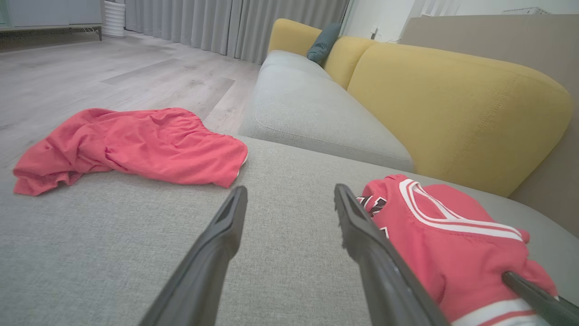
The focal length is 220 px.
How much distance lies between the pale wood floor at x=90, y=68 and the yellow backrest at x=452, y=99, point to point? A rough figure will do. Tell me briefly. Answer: About 219 centimetres, straight-line.
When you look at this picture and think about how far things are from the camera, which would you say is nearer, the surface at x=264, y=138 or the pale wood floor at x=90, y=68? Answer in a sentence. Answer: The closer one is the surface at x=264, y=138.
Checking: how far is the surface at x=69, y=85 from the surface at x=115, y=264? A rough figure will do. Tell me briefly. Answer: ~165 centimetres
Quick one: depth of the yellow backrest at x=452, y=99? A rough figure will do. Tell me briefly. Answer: Depth: 67 centimetres.
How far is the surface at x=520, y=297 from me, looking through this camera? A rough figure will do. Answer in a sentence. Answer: That's 16 centimetres.
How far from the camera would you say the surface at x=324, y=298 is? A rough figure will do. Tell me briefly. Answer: Roughly 20 centimetres.
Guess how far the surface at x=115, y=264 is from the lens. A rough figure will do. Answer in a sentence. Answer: I'd say 18 centimetres.
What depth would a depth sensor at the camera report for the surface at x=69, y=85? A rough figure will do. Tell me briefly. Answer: About 123 centimetres from the camera.
